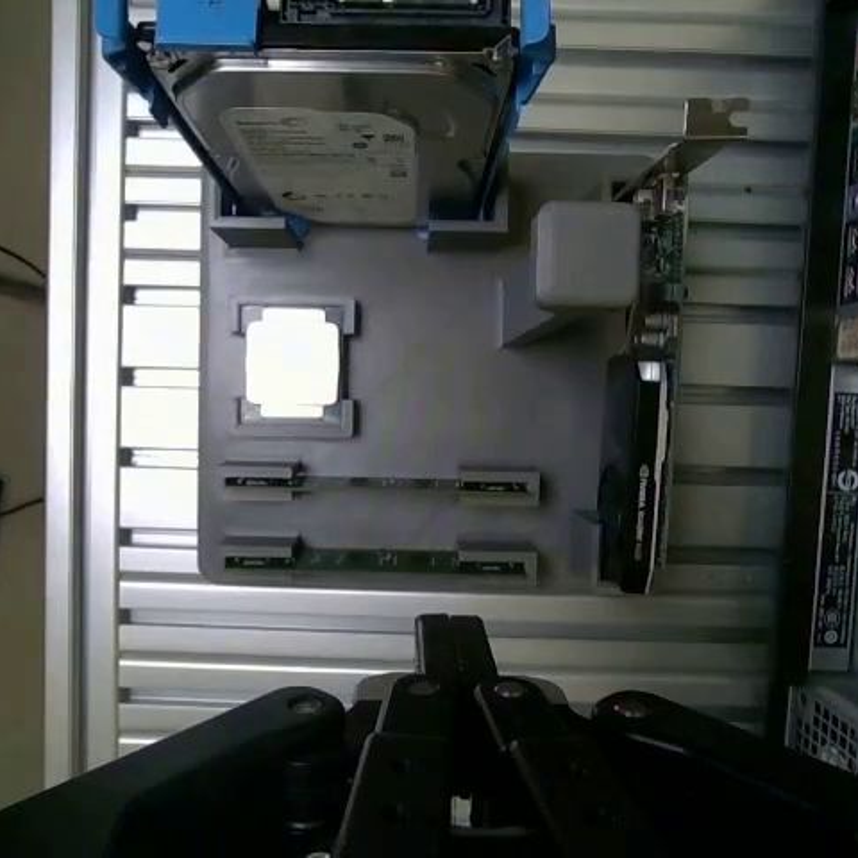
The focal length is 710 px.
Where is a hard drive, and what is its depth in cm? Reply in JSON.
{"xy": [363, 115], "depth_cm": 21.2}
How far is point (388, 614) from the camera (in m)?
0.35
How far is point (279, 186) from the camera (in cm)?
27.5
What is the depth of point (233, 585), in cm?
34.5
